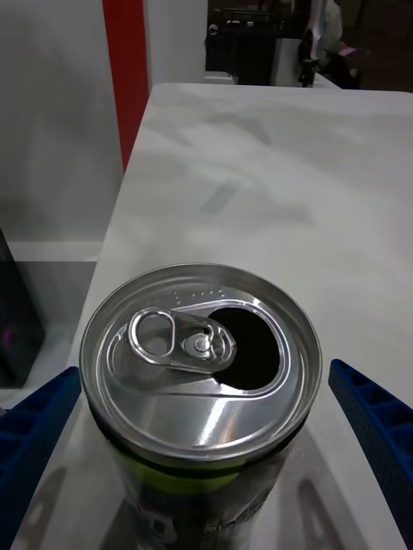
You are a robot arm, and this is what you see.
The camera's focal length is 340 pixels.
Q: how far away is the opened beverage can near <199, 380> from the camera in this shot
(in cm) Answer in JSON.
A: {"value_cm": 6.7}
